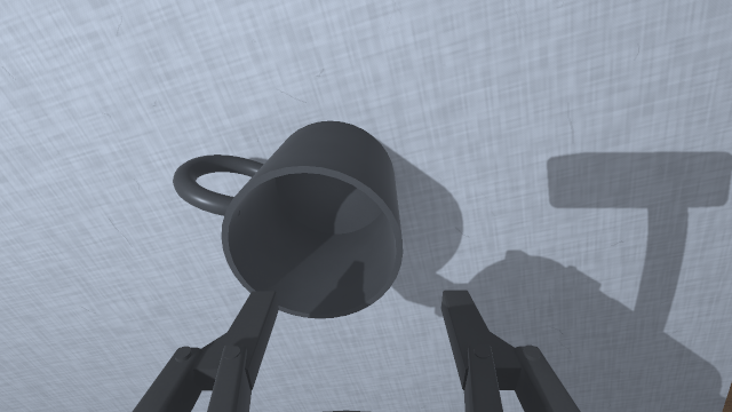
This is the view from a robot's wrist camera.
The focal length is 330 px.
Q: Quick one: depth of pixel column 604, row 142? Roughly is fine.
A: About 20 cm
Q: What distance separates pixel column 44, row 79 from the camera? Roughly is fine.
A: About 20 cm
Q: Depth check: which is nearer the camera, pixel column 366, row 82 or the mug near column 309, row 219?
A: Pixel column 366, row 82
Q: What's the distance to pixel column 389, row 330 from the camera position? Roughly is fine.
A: About 28 cm
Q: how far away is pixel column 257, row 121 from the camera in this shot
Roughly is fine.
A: About 21 cm
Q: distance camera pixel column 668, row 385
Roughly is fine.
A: About 30 cm
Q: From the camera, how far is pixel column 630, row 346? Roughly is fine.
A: About 28 cm
